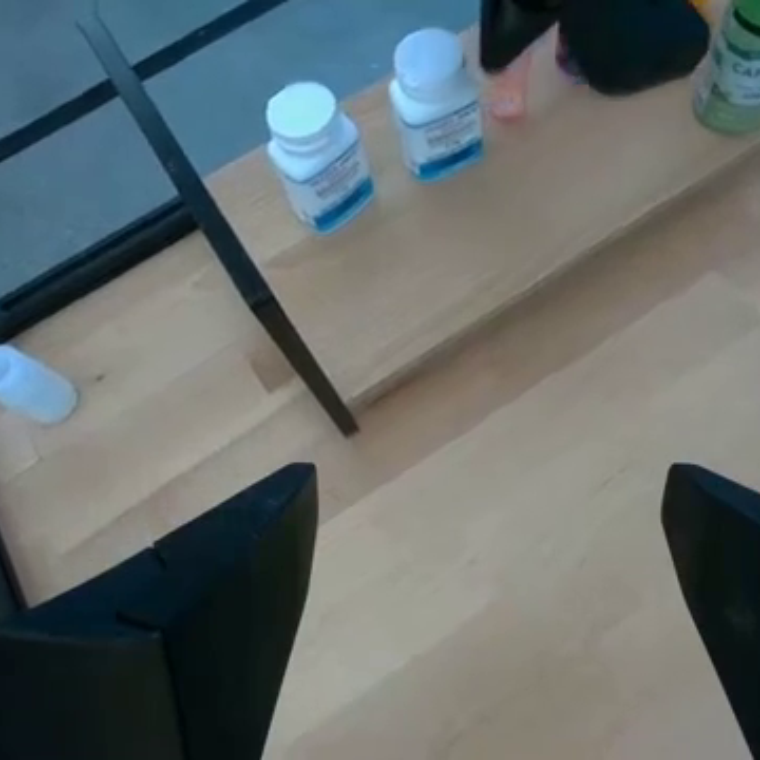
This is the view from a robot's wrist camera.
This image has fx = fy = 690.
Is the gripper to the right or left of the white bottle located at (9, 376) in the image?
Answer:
right
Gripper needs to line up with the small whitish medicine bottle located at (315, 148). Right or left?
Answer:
left
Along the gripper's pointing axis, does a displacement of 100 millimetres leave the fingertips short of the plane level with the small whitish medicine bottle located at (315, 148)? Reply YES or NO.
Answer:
YES
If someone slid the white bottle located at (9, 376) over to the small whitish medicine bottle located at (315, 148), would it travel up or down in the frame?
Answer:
up
